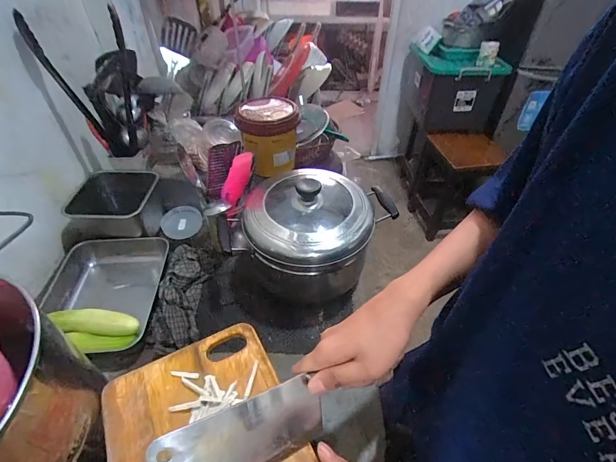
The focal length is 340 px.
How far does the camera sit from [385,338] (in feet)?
1.043

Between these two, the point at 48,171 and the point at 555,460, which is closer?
the point at 555,460

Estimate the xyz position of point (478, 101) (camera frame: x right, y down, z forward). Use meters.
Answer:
(0.835, -0.637, 1.678)

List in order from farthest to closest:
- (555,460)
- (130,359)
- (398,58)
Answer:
(398,58), (130,359), (555,460)

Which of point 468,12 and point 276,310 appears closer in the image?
point 276,310

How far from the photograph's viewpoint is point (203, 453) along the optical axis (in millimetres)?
309

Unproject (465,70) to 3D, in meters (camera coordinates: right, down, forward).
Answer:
(0.751, -0.767, 1.632)

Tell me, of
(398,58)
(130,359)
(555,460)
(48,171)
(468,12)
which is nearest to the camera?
(555,460)

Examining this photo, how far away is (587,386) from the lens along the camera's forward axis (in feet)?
0.622

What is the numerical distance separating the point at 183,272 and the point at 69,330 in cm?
20.3

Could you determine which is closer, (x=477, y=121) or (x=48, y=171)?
(x=48, y=171)

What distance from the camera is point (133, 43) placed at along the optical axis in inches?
39.08

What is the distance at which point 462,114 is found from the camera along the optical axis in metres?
1.703

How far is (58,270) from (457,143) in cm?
172.0

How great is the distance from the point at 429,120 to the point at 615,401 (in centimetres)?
172.6

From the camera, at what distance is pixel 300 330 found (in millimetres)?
612

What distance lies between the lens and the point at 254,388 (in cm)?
38.3

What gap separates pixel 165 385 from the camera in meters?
0.386

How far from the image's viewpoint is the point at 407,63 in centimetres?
209.6

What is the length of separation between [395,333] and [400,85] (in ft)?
7.218

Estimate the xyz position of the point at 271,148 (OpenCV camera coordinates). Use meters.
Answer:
(-0.074, -0.166, 0.694)

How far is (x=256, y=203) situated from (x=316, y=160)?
33.0 centimetres

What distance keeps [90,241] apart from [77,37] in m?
0.492
